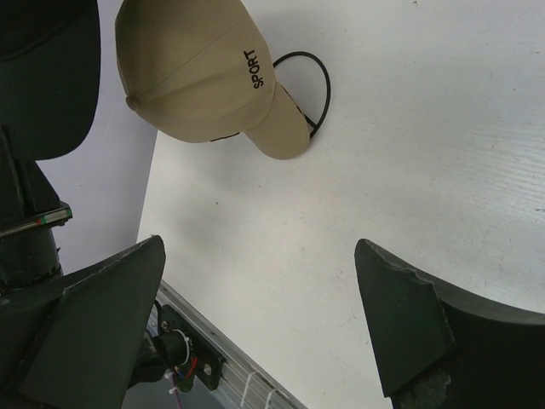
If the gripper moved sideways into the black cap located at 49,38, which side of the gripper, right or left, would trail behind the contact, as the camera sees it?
right
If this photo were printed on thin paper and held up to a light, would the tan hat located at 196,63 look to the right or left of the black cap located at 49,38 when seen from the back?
left
